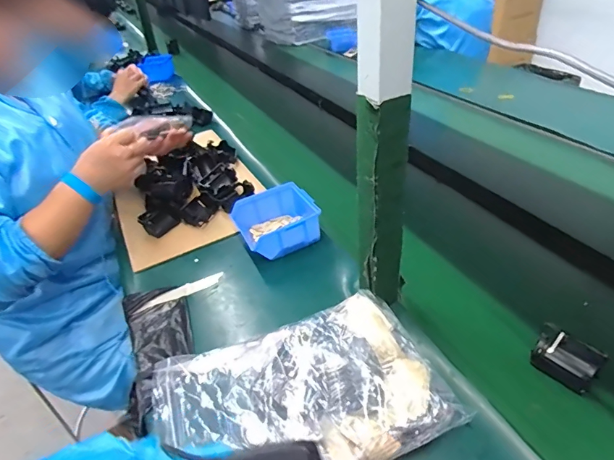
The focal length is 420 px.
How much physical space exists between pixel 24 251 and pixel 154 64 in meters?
1.238

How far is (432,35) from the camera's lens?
5.525ft

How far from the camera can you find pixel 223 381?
1.650ft

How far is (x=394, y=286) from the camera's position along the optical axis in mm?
564

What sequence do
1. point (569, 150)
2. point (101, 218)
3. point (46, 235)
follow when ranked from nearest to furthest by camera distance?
point (46, 235) → point (101, 218) → point (569, 150)

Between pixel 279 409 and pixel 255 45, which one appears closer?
pixel 279 409

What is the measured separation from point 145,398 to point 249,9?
86.00 inches

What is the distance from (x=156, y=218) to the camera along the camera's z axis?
838mm

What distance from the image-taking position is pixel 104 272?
33.29 inches

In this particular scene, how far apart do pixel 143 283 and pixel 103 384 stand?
290 mm

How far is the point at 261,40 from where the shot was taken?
7.597 ft

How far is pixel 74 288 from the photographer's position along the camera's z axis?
0.817 m

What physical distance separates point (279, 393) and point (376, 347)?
126 mm

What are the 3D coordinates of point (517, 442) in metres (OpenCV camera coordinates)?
(0.217, 0.219, 0.432)

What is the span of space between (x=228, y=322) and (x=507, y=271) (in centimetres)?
48.8

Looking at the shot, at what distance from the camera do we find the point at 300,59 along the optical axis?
6.701 feet

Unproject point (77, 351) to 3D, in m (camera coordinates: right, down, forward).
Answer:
(-0.457, 0.242, 0.835)

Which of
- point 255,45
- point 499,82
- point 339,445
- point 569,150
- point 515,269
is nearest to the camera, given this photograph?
point 339,445

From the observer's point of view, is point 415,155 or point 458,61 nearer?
point 415,155

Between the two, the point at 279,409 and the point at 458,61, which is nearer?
the point at 279,409

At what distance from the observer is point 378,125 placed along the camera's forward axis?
418 millimetres

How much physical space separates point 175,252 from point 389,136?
1.625ft

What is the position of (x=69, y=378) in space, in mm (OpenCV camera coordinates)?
(-477, 299, 841)
